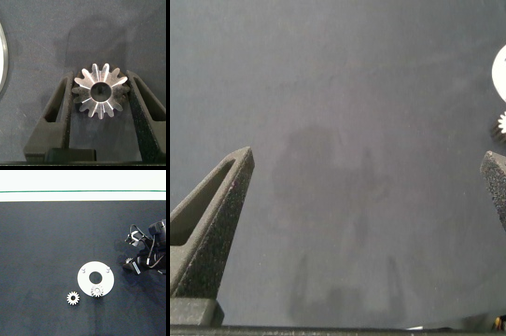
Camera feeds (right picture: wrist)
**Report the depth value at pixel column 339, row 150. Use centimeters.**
41

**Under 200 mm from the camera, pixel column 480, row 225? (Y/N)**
N

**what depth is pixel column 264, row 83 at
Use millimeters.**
447

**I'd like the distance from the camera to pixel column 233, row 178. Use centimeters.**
10

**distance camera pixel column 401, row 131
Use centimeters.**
42

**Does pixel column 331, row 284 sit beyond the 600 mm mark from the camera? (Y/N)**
N

